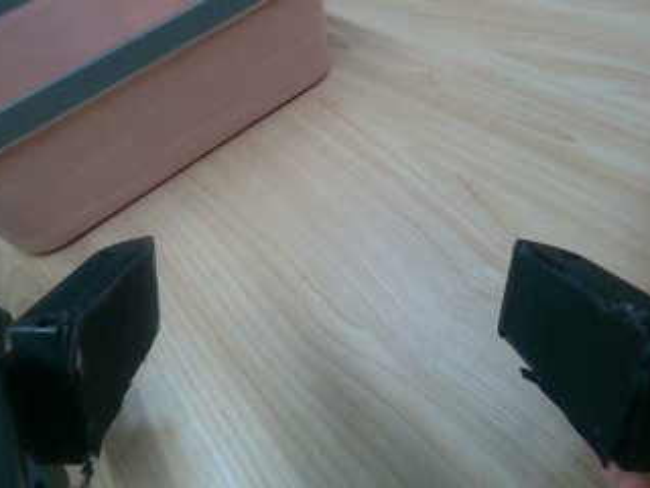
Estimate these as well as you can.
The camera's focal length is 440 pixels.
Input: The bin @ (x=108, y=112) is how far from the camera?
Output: I'd say 0.221 metres.
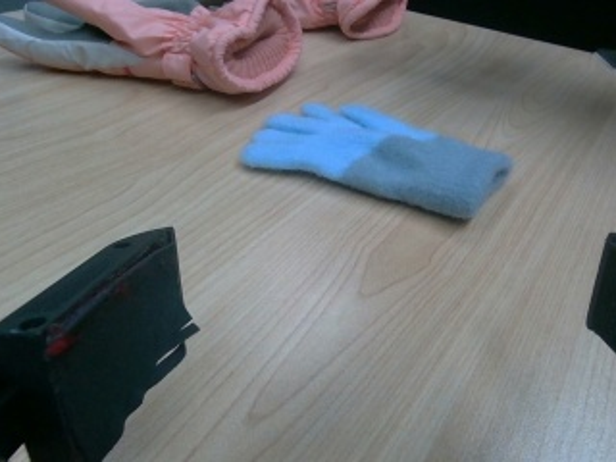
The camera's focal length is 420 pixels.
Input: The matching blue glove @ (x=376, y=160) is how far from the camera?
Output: I'd say 0.205 metres.
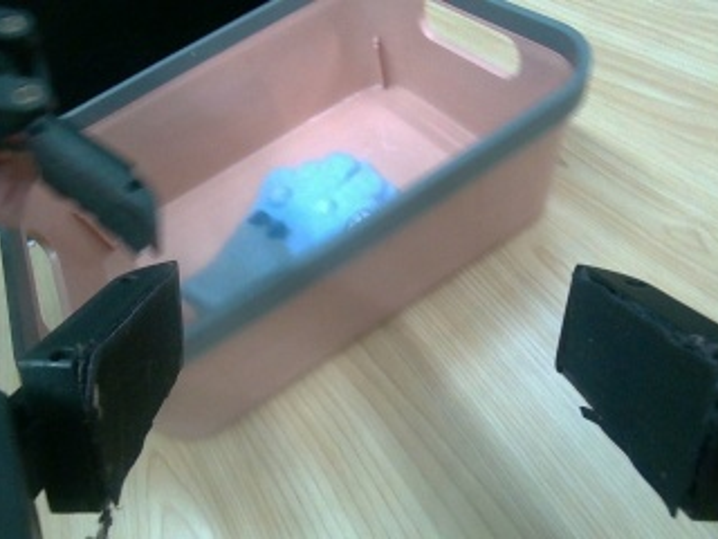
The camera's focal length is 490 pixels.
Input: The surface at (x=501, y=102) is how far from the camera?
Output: I'd say 0.277 metres.
